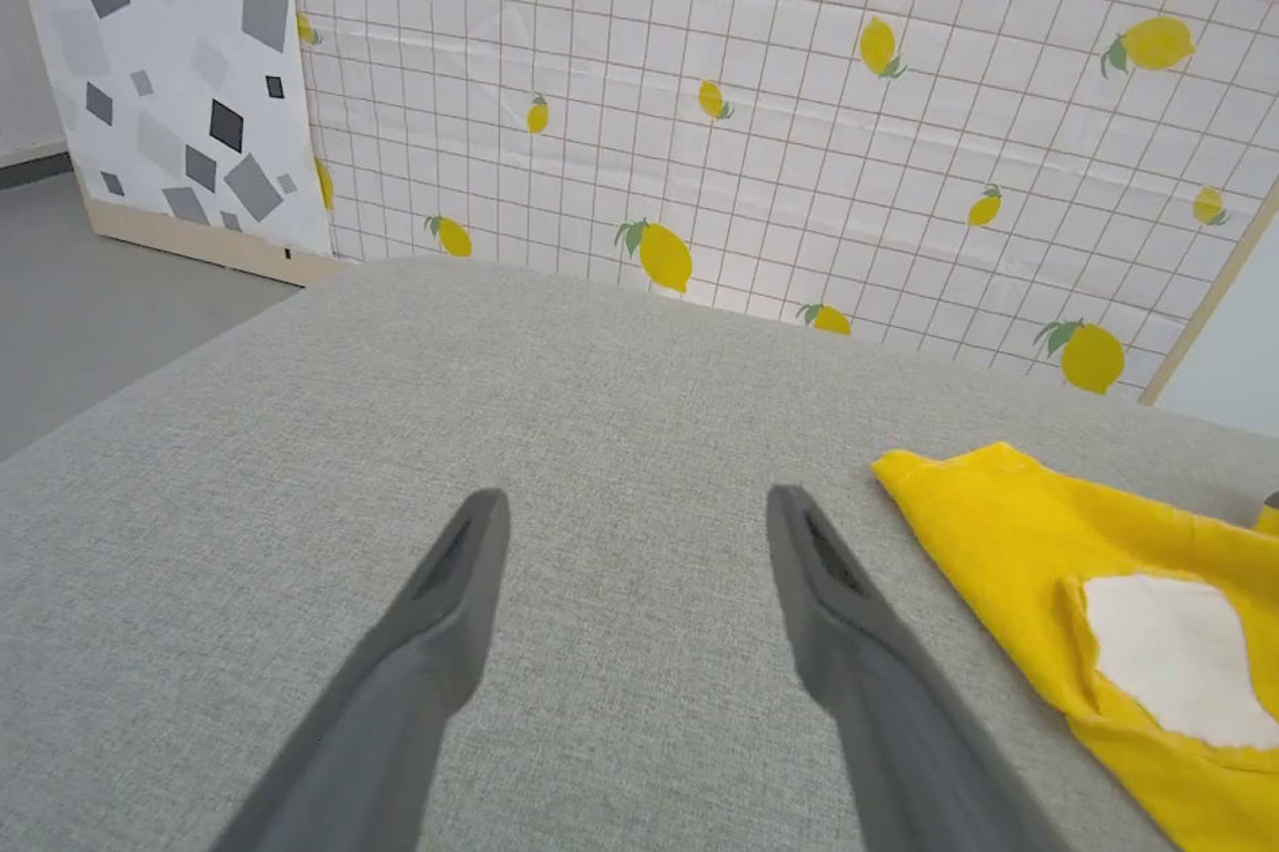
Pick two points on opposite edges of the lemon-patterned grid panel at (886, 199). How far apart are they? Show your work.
Real size ~ 121.6 cm
Endpoints: (335, 199), (1264, 199)
Size in the image = 1264 - 335 = 929 px
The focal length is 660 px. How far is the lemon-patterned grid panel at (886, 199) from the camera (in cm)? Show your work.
Depth = focal length * real size / size in the image = 660 * 121.6 / 929 = 86.4 cm
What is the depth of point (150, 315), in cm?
105.4
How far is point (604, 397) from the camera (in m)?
0.325
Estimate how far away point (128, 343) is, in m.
0.983
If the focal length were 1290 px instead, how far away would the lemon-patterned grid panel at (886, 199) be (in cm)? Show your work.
Depth = focal length * real size / size in the image = 1290 * 121.6 / 929 = 168.9 cm
